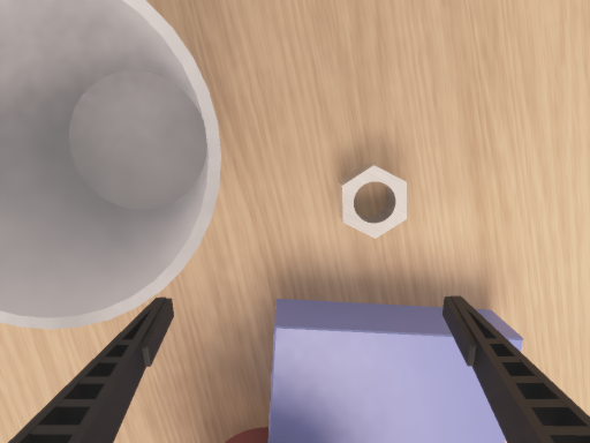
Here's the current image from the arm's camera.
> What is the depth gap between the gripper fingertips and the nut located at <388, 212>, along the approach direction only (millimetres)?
39 millimetres.
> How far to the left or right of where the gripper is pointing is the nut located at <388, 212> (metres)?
Right: 0.033 metres.
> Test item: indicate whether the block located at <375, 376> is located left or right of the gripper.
Right.
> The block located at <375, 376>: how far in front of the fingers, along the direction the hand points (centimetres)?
0.7 centimetres.
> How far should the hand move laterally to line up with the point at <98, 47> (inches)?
Left: 2.8 inches.
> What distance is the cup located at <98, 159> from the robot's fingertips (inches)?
4.1 inches.
